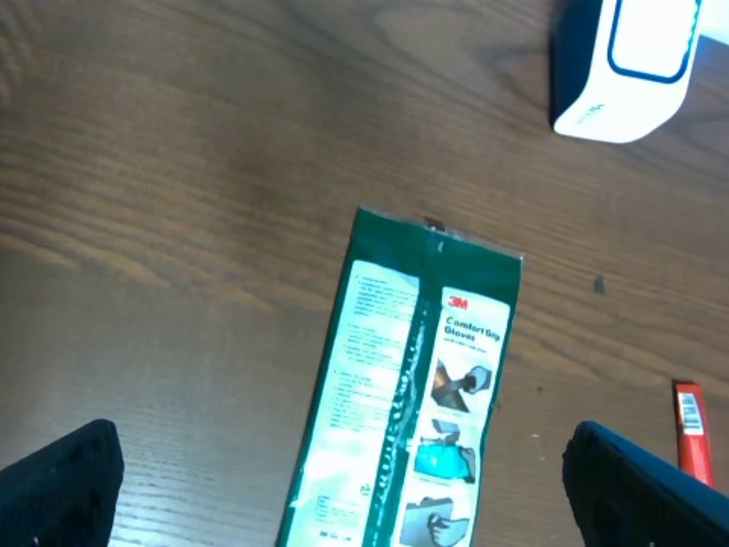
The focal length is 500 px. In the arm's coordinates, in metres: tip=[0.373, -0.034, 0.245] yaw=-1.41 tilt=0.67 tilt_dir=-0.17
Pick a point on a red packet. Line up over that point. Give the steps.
Red packet: at (691, 409)
Going straight down, the gripper lands at: (245, 382)
Offset right in the picture ≈ 0.367 m
Offset up in the picture ≈ -0.024 m
Picture right, in the arm's axes = (cos(yaw), sin(yaw)) = (cos(-1.41), sin(-1.41)) = (0.160, -0.987)
Picture up, in the arm's axes = (-sin(yaw), cos(yaw)) = (0.987, 0.160)
Move = offset right × picture right + offset up × picture up = 0.367 × (0.160, -0.987) + (-0.024) × (0.987, 0.160) = (0.035, -0.366) m
Target = tip + move = (0.373, -0.034) + (0.035, -0.366) = (0.408, -0.400) m
Length of the move = √(0.035² + (-0.366)²) = 0.368 m
Lined up to begin with (within 0.02 m)? 0.368 ≥ 0.02, so no
